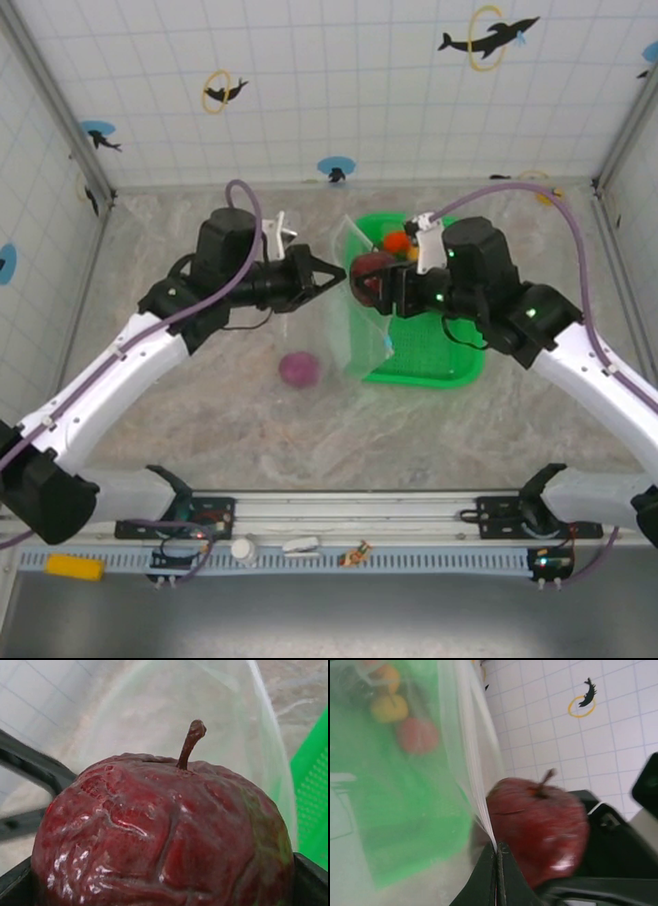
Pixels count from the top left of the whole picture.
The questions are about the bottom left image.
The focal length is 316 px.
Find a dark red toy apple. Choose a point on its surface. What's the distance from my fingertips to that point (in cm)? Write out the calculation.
Where the fingertips would meet: at (165, 870), depth ≈ 9.5 cm
Dark red toy apple: at (164, 844), depth ≈ 6.8 cm
Forward = object depth − fingertip depth = 6.8 − 9.5 = -2.7 cm
Right of the fingertips ≈ -0.1 cm
Down from the fingertips ≈ -1.6 cm
Total distance = √(forward² + right² + down²) = √((-2.7)² + (-0.1)² + (-1.6)²) = 3.1 cm
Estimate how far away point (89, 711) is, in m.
0.681
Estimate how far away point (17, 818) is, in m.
0.119
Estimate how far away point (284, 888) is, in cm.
7.7
